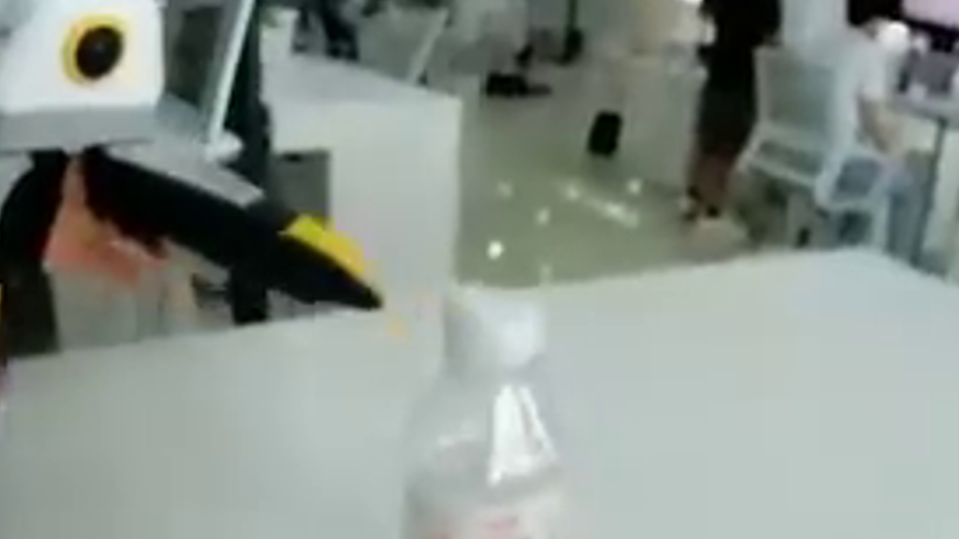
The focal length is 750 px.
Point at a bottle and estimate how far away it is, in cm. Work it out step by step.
Location: (477, 449)
Edge pixels: (406, 471), (560, 479)
Span in pixels = √((560 - 406)² + (479 - 471)²) = 154 px
Physical span ≈ 5.6 cm
Depth = focal length · physical span / span in pixels = 750 · 5.6 / 154 = 27.3 cm
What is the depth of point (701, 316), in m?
0.715
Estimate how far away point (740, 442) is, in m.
0.509
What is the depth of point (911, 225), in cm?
304.7
